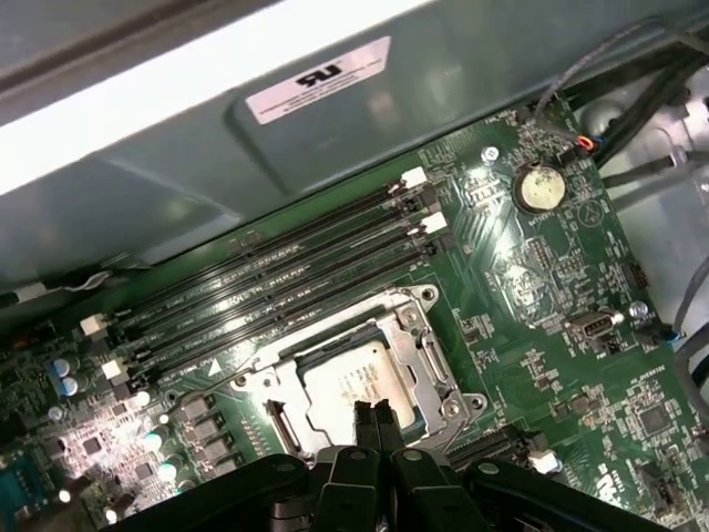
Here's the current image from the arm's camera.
**Question:** depth of the point at [655, 331]
Measure in centimetres.
**Answer:** Maybe 19.6 cm.

**Question:** What is the Euclidean distance between the round silver battery seen at [540, 186] and the green motherboard seen at [554, 367]? Measure in centimetres.
**Answer:** Looks like 8.5 cm.

**Question:** What distance separates the green motherboard seen at [554, 367] from the camera? Measure in centimetres.
**Answer:** About 20.7 cm from the camera.

**Question:** How far away does the round silver battery seen at [540, 186] sit from the point where this was shot? Measure in centimetres.
**Answer:** About 19.8 cm from the camera.

**Question:** How far apart, point to point, are the point at [655, 331] and the cpu seen at [349, 382]? Measure in centimetres.
**Answer:** Somewhere around 14.0 cm.

**Question:** How far back from the lens is the cpu seen at [349, 382]? Measure in centimetres.
**Answer:** Depth: 19.6 cm.

